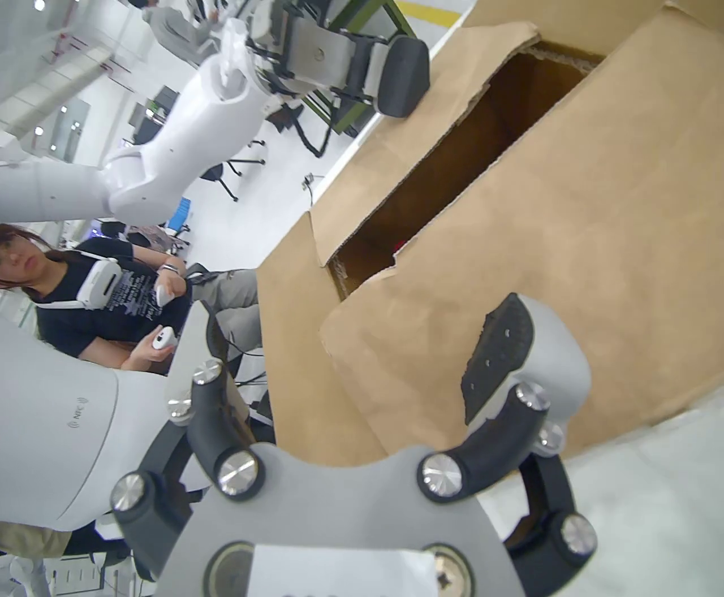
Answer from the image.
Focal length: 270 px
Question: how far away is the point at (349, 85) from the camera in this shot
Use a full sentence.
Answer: The estimated depth of the point at (349, 85) from the camera is 23.3cm.

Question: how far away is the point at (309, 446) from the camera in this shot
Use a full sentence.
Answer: The estimated depth of the point at (309, 446) from the camera is 21.2cm.

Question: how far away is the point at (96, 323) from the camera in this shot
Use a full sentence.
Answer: The estimated depth of the point at (96, 323) from the camera is 78.1cm.

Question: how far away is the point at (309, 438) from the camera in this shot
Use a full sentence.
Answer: The estimated depth of the point at (309, 438) from the camera is 21.5cm.

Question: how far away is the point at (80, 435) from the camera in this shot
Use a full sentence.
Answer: The estimated depth of the point at (80, 435) from the camera is 30.1cm.

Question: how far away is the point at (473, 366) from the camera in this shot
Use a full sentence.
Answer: The estimated depth of the point at (473, 366) from the camera is 9.2cm.

